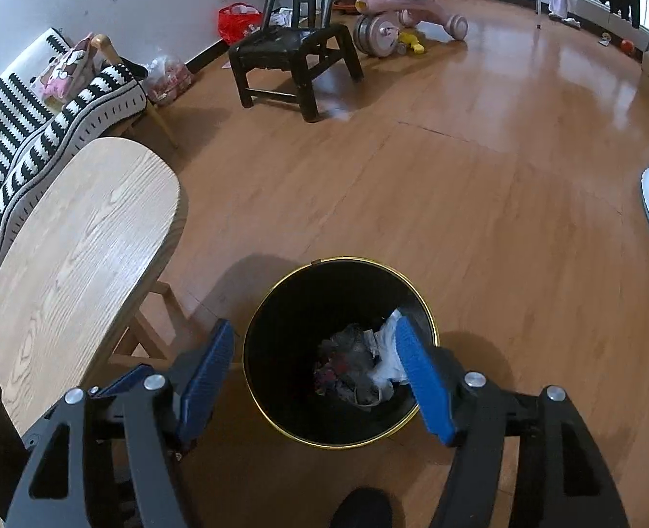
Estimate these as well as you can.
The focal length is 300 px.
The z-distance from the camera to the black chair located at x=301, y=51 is 76.3 cm.
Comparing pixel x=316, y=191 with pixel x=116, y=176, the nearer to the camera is pixel x=116, y=176.
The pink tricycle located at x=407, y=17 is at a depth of 114.4 cm.
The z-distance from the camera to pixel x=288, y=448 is 51.3 cm.
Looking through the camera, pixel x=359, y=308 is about 51.1 cm away.
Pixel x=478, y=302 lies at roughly 55.9 cm from the camera.
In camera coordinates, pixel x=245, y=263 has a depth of 74.2 cm.
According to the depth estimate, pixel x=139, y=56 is 120.7 cm from the camera.
